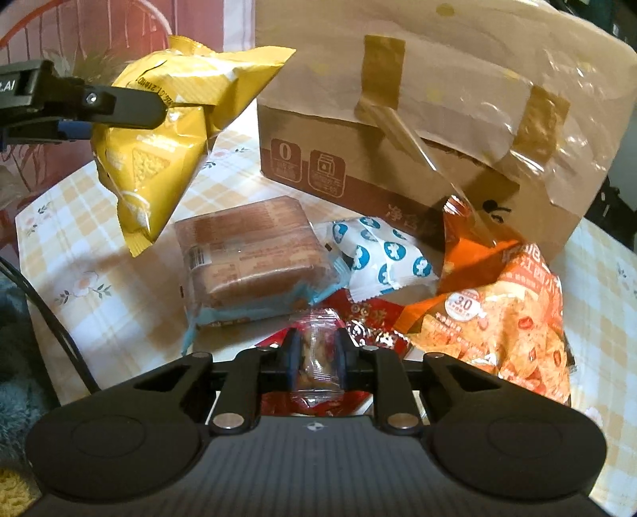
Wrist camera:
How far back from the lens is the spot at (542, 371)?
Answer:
0.116 m
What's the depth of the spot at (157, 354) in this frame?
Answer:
0.166 m
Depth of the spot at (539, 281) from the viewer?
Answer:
0.130 m
